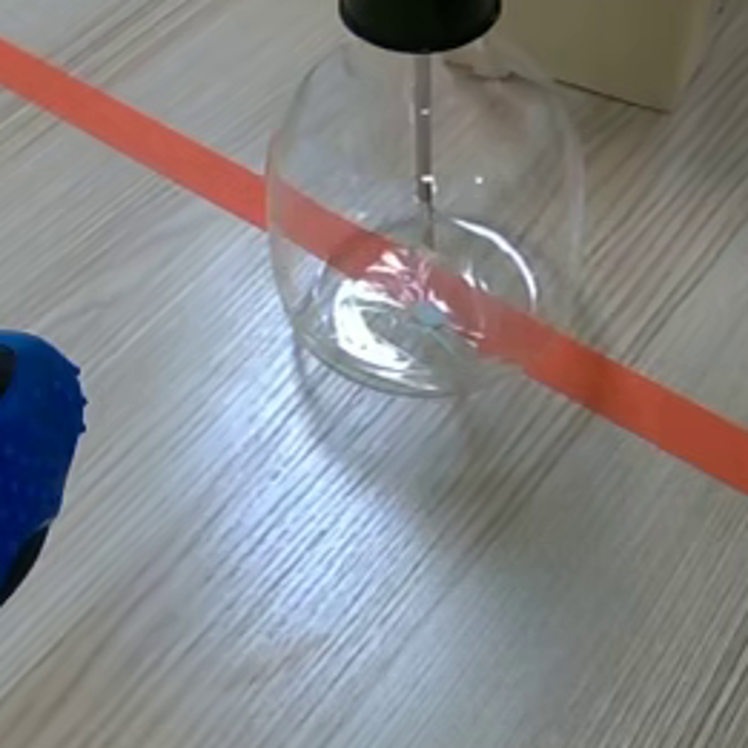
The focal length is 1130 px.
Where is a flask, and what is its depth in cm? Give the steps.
Position in the image: (425, 156)
Edges: (293, 103), (563, 103)
Apparent size = 563 − 293 = 270 px
True size ≈ 7.4 cm
Depth = focal length × true size / apparent size = 1130 × 7.4 / 270 = 31.0 cm
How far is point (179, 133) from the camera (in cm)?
42.5
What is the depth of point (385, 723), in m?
0.287
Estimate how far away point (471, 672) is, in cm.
29.5
